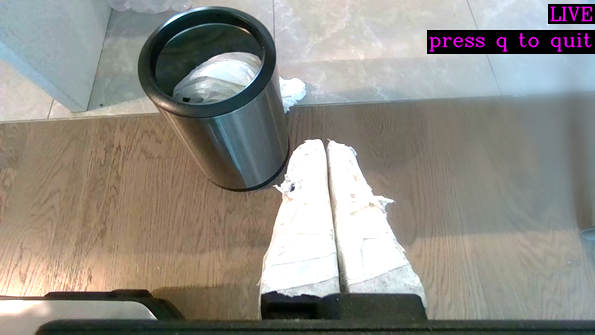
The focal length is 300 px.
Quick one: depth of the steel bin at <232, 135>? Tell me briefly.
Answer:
Estimated at 19.5 in.
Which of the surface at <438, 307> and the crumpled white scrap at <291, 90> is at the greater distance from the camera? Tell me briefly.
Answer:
The crumpled white scrap at <291, 90> is the more distant one.
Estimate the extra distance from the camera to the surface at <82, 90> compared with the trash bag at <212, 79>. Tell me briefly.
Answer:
It's 12.5 in farther away.
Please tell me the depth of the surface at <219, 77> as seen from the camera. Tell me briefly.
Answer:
It's roughly 18.7 in from the lens.
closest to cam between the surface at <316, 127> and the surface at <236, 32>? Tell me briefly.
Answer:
Closer: the surface at <236, 32>
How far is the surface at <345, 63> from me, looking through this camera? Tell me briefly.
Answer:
Close to 33.7 in.
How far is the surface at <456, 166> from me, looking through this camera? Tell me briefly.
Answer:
Close to 29.4 in.
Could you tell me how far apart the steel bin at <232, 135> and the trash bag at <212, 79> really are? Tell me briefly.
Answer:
Around 3.7 in, point to point.
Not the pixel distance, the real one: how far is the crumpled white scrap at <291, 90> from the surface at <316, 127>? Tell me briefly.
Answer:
I'd say 4.6 in.
